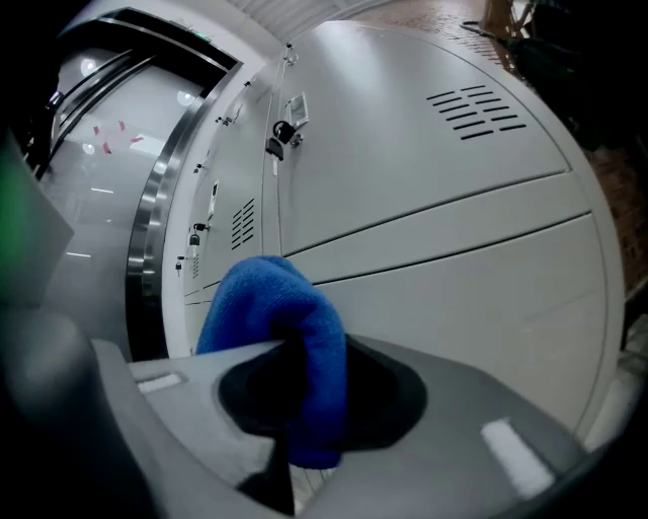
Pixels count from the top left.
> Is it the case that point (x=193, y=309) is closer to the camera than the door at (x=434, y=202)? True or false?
false
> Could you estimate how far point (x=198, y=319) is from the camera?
Roughly 31.4 cm from the viewpoint.
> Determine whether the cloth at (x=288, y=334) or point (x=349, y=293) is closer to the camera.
Going with the cloth at (x=288, y=334).
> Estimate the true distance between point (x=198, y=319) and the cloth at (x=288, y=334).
Straight line: 39.5 cm.
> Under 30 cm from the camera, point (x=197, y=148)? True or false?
false
